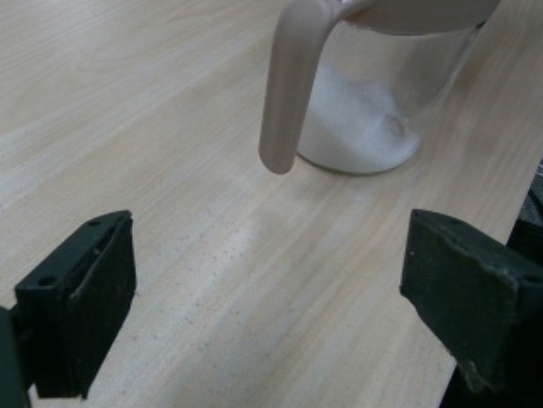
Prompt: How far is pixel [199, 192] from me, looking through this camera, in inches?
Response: About 7.0 in.

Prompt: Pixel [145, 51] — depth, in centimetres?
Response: Its depth is about 24.7 cm.

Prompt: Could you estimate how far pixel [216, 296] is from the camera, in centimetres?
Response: I'd say 14.6 cm.

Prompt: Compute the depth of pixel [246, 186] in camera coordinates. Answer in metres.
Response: Depth: 0.183 m.

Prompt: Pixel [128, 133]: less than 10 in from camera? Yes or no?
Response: yes

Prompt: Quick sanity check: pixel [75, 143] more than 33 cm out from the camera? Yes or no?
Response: no

